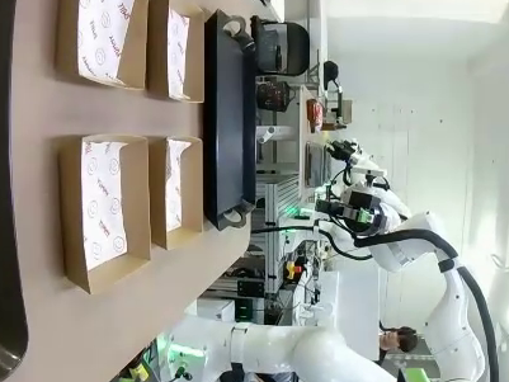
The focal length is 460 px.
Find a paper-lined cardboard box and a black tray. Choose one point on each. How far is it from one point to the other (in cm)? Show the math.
Paper-lined cardboard box: pixel (174, 17), depth ≈ 57.8 cm
Black tray: pixel (229, 188), depth ≈ 91.0 cm
Gap across the image ≈ 21.6 cm
Depth gap = 91.0 − 57.8 = 33.2 cm
Total distance = √(gap across the image² + depth gap²) = √(21.6² + 33.2²) = 39.6 cm
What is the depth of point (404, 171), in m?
4.549
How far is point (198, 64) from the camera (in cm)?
66.1
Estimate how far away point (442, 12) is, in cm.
381.1
